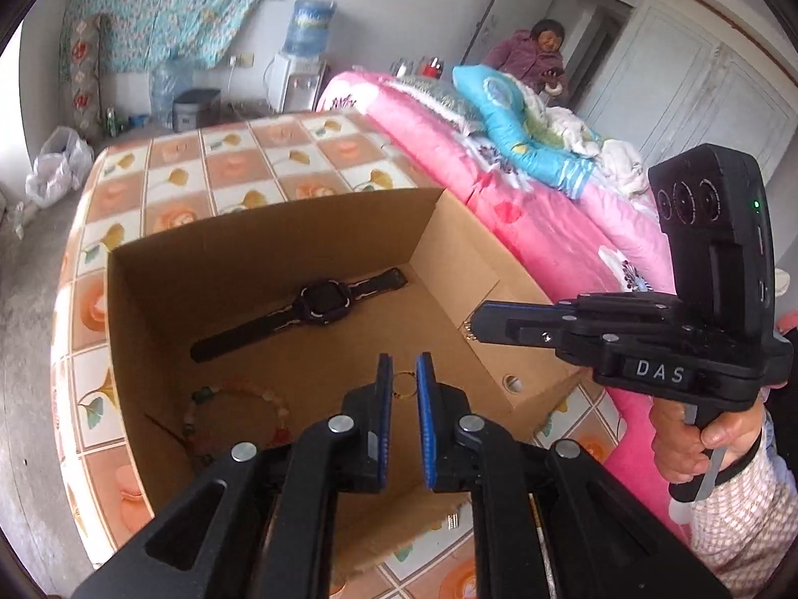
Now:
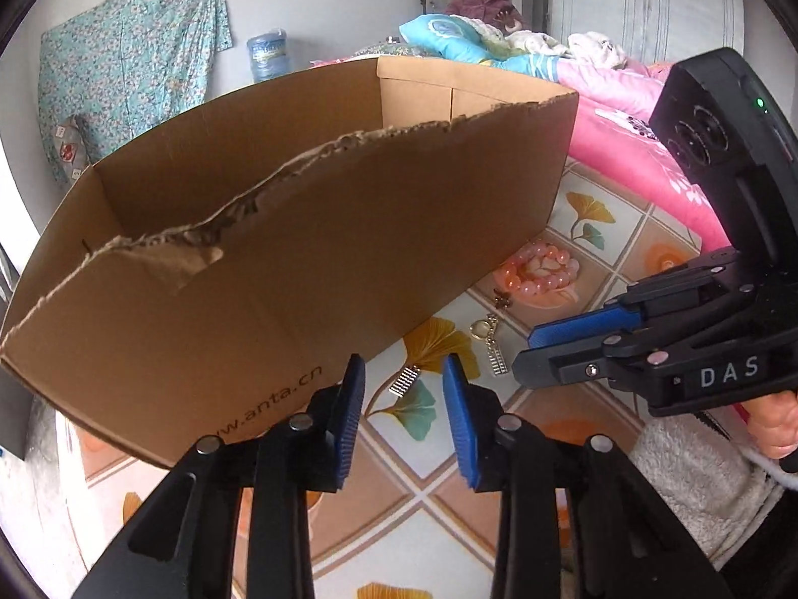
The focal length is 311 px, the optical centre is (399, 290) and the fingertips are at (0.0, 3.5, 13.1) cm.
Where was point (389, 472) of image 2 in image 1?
[383, 576]
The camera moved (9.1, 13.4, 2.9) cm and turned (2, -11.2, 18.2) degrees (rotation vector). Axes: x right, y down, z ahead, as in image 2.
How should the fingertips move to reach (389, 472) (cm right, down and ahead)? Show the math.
Same point in image 1: (383, 576)
Lens distortion: too large to triangulate
Depth ≈ 11.7 cm
Right of the camera ≈ -0.4 cm
Down from the camera ≈ 7.8 cm
From the fingertips = (right, down, depth) - fingertips = (-0.4, 7.8, 11.7) - (0.0, 3.5, 13.1) = (-0.4, 4.3, -1.4) cm
If I closed now, would that point be between the fingertips? no
